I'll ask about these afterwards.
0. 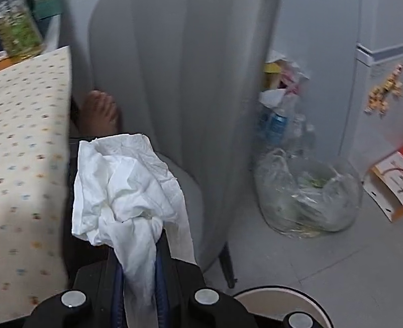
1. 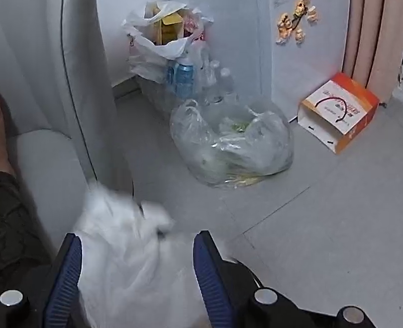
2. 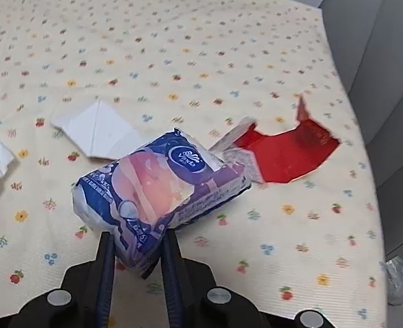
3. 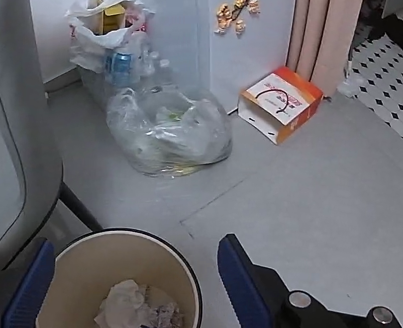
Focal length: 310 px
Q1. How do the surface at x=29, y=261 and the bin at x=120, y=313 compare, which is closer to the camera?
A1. the surface at x=29, y=261

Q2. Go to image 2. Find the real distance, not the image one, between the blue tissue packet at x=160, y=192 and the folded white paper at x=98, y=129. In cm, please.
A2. 8.4 cm

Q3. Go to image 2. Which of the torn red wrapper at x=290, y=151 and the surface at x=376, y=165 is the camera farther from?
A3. the surface at x=376, y=165

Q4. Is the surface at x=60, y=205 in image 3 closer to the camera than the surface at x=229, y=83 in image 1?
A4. yes

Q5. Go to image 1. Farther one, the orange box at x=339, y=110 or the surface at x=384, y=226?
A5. the orange box at x=339, y=110

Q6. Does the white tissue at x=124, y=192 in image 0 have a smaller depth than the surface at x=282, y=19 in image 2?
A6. yes

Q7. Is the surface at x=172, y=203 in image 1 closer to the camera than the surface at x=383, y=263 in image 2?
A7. no

